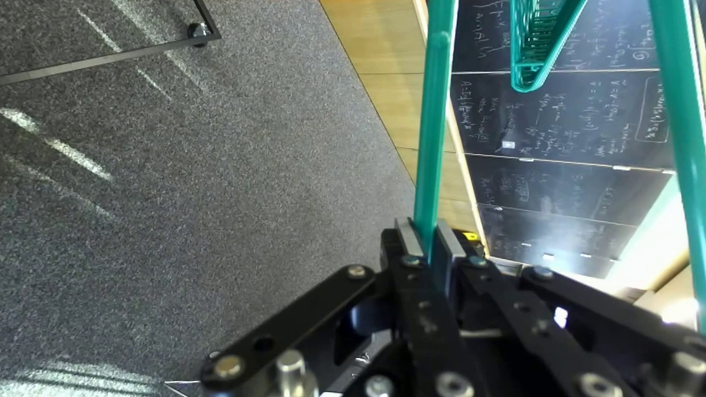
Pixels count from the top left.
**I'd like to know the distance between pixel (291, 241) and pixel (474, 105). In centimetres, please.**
It comes to 174.8 centimetres.

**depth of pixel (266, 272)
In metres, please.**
Approximately 2.392 metres.

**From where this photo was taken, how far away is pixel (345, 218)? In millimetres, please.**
The depth is 3237 millimetres.

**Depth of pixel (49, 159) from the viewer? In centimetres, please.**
It's about 128.1 centimetres away.

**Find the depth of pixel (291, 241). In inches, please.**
The depth is 101.9 inches.

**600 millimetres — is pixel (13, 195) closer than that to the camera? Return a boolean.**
false

